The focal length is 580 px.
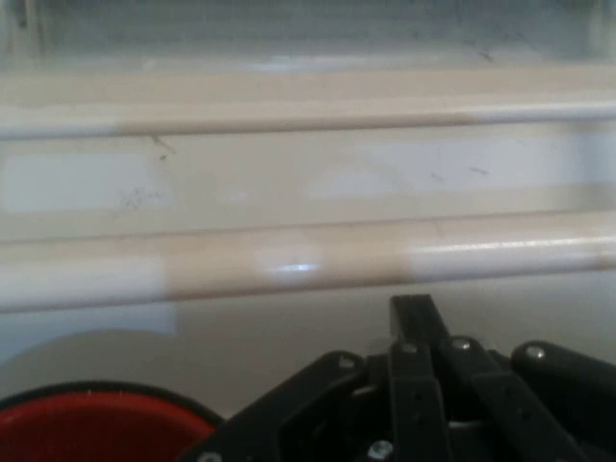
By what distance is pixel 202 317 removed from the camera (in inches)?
12.37

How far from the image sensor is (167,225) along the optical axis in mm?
335

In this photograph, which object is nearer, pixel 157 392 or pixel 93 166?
pixel 157 392

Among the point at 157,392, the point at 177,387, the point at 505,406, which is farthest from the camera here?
the point at 177,387

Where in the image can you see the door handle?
[308, 265]

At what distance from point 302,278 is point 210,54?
0.793 feet

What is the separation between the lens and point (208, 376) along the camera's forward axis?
1.010ft

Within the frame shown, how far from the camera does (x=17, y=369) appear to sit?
29.9 cm

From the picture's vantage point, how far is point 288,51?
0.384 metres

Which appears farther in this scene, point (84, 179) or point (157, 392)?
point (84, 179)

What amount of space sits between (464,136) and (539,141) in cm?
4.9

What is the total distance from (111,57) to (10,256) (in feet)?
0.764

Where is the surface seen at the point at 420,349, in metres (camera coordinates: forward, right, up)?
(0.135, 0.026, -0.028)

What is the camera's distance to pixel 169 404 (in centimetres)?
21.2

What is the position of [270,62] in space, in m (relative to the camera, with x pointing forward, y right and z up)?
(0.384, -0.025, 0.111)

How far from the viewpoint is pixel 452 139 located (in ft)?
1.216

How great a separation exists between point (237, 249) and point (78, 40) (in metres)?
0.255

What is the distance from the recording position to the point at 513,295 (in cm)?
33.6
